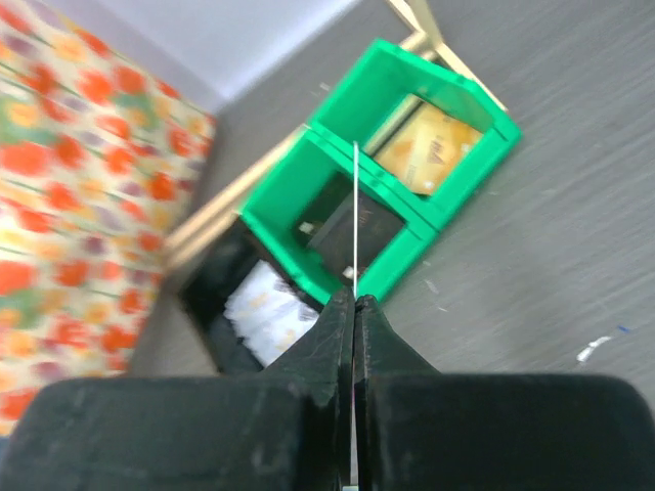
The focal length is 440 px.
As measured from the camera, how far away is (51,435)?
33mm

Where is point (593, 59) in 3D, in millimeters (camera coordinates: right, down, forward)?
(260, -182, 413)

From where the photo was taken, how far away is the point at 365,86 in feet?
1.578

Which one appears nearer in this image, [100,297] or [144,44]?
[100,297]

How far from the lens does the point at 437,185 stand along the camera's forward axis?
446 mm

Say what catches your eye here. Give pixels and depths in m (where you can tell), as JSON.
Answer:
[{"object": "gold card", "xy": [430, 151], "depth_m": 0.461}, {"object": "thin credit card", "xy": [355, 220]}]

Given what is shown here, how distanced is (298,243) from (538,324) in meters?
0.269

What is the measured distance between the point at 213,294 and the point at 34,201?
201 millimetres

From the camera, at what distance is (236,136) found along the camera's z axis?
669 millimetres

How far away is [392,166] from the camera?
48.1 cm

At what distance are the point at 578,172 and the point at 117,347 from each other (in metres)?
0.533

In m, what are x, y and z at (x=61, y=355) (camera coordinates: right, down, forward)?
(-0.281, 0.117, 0.490)

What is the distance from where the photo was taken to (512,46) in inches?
18.40

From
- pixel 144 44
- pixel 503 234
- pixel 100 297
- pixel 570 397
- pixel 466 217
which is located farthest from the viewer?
pixel 144 44

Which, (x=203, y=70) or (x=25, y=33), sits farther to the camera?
(x=203, y=70)

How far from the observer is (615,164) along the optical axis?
37.0 centimetres

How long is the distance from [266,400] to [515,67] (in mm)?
512

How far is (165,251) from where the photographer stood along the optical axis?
599 mm
